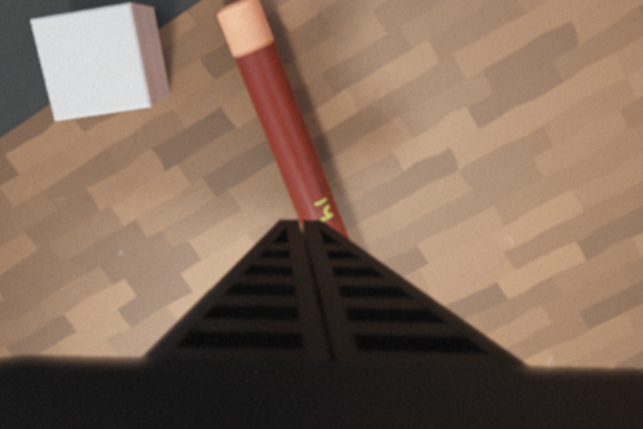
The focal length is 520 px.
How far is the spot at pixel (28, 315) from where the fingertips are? 12.2 cm.
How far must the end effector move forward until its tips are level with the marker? 4.3 cm.
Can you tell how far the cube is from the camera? 13.8 cm.
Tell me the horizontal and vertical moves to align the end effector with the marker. Left 0.3 cm; up 2.5 cm.
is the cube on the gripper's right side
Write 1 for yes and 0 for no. 0
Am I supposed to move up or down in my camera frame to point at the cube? Up.
